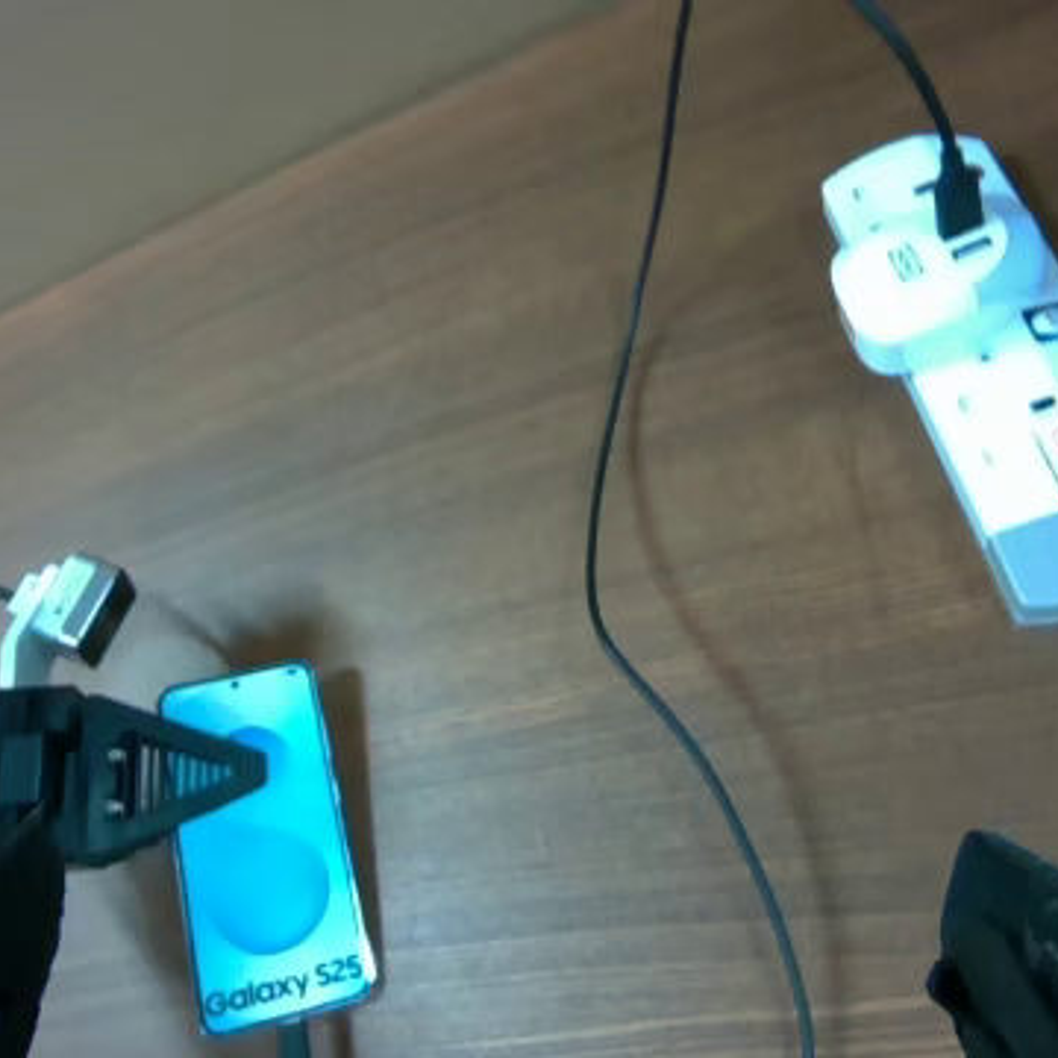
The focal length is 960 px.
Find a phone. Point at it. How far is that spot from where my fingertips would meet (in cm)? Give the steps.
Where the fingertips would meet: at (500, 877), depth ≈ 9.5 cm
Phone: at (280, 944), depth ≈ 39.1 cm
Forward = object depth − fingertip depth = 39.1 − 9.5 = 29.6 cm
Right of the fingertips ≈ -9.1 cm
Down from the fingertips ≈ 13.7 cm
Distance = √(forward² + right² + down²) = √(29.6² + (-9.1)² + 13.7²) = 33.9 cm
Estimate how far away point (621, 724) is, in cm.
38.5
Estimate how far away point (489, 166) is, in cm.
52.6
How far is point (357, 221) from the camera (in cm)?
55.5
